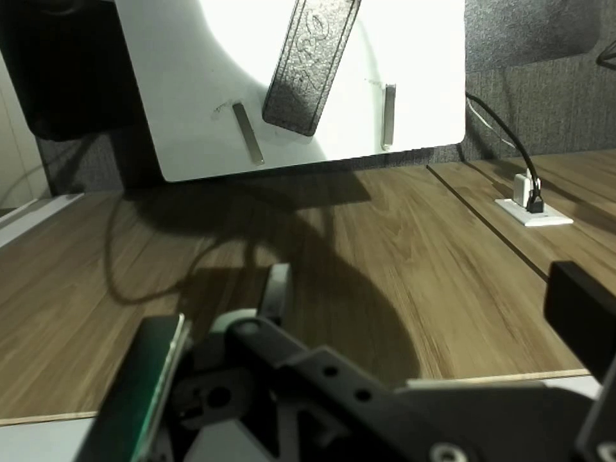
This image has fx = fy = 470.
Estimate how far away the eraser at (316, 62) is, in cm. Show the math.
Actual span ~ 5.1 cm
Edges: (282, 51), (338, 69)
Span in pixels = sqrt((338 - 282)**2 + (69 - 51)**2) = 59 px
Distance from the camera = focal length * actual span / span in pixels = 470 * 5.1 / 59 = 40.6 cm
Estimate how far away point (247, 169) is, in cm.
46.7
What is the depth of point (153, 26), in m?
0.42
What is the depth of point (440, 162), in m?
1.26
